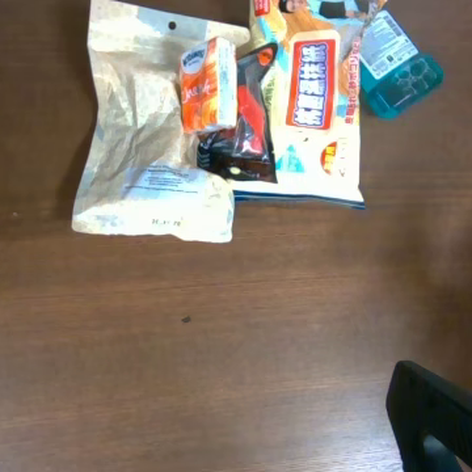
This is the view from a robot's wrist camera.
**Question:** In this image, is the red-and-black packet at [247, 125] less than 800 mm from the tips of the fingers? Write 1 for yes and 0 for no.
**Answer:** 1

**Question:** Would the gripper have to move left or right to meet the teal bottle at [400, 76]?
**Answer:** right

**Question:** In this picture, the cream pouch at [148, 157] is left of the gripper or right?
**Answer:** left

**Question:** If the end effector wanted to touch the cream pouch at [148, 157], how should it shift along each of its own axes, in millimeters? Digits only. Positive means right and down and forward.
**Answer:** (-30, +35, +310)

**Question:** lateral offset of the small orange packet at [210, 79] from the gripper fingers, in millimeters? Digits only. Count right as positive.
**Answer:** +25

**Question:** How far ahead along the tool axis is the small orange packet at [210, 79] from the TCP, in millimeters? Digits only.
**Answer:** 319

